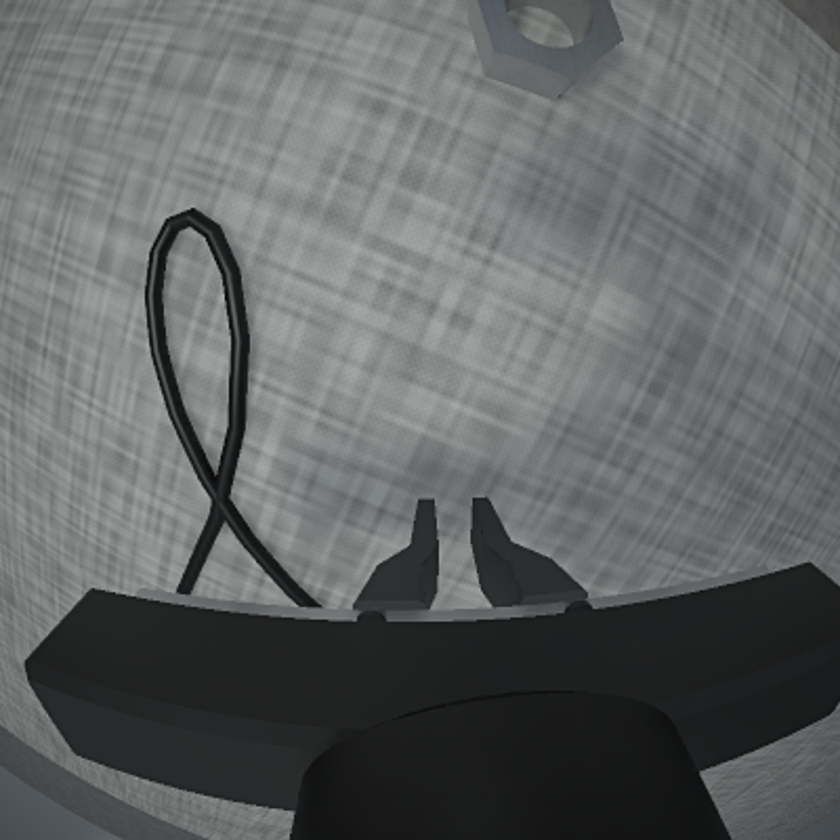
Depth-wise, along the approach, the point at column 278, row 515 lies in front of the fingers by 1 centimeter.
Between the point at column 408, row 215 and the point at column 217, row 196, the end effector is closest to the point at column 408, row 215.
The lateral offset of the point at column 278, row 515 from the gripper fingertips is 5 centimeters to the left.
